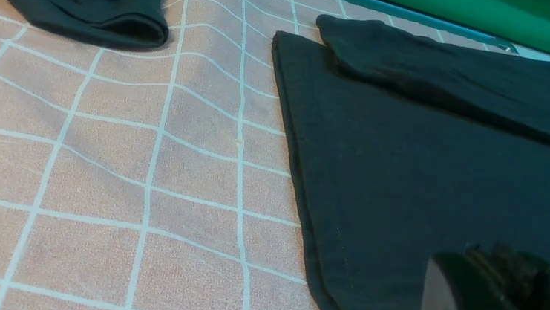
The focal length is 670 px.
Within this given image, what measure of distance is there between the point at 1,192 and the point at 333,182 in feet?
0.58

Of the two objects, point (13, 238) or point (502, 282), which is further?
point (13, 238)

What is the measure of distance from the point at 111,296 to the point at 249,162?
0.414 ft

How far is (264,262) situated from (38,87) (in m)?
0.16

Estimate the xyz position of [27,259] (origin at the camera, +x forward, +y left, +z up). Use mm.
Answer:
(264, 99, -42)

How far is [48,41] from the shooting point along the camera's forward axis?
396 mm

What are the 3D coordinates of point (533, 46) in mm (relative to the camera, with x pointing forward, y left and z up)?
(680, -253, 107)

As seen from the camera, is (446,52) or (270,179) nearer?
(270,179)

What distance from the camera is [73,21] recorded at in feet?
1.34

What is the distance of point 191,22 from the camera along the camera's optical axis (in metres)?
0.46

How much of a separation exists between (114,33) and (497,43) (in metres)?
0.40

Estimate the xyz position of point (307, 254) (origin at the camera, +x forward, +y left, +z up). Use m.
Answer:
(0.325, -0.015, -0.048)

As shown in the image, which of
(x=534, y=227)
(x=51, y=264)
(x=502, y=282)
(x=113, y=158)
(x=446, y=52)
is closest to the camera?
(x=502, y=282)

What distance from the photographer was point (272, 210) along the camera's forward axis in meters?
0.34

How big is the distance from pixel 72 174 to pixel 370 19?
328 millimetres

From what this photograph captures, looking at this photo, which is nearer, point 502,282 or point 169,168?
point 502,282

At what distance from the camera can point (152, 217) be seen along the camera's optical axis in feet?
0.99

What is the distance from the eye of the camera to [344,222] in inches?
13.89

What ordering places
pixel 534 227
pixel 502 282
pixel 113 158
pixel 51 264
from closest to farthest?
pixel 502 282
pixel 51 264
pixel 113 158
pixel 534 227

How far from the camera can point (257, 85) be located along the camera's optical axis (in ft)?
1.41

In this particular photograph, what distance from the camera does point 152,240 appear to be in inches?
11.51

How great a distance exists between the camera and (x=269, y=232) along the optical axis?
12.93 inches

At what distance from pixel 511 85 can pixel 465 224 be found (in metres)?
0.21
